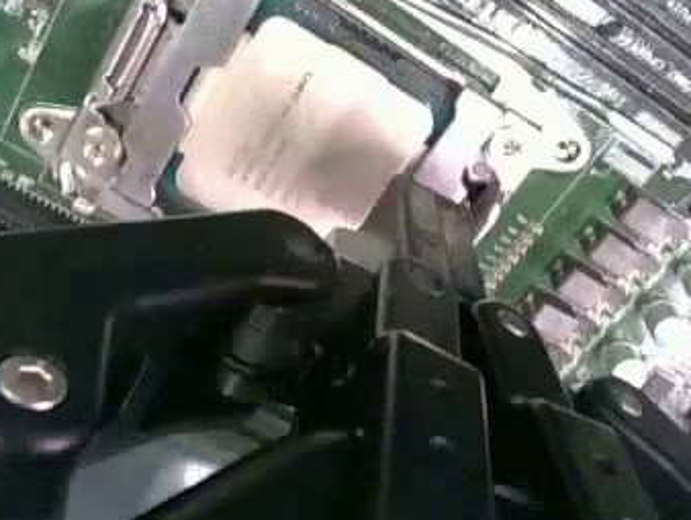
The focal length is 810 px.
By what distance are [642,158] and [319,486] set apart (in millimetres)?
119

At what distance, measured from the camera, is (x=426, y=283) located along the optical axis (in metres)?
0.12

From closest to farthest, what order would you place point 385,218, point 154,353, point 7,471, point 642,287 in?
point 7,471 < point 154,353 < point 385,218 < point 642,287

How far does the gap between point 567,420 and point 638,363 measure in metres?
0.10

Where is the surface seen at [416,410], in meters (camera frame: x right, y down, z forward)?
(0.008, 0.017, 0.090)

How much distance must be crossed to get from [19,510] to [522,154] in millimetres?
123

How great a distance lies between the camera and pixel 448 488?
80 millimetres

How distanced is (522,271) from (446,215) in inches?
1.55

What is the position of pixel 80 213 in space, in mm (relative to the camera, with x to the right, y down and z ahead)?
(-60, -10, 184)

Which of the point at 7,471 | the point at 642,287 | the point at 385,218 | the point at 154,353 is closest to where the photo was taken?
the point at 7,471

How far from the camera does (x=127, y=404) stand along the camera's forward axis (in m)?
0.10

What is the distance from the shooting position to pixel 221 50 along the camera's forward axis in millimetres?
156

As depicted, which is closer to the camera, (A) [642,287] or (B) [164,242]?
(B) [164,242]

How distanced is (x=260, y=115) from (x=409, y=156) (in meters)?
0.03

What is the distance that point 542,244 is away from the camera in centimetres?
18.2

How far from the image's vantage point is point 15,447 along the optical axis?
68 mm

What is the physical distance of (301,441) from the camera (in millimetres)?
89

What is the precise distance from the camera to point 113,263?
9.4 cm

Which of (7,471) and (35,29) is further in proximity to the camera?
(35,29)

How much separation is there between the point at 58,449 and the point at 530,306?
0.14m

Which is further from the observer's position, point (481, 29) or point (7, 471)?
point (481, 29)

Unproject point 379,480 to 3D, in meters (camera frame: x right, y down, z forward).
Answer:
(0.003, 0.021, 0.078)

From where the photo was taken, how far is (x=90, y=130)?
6.61 inches
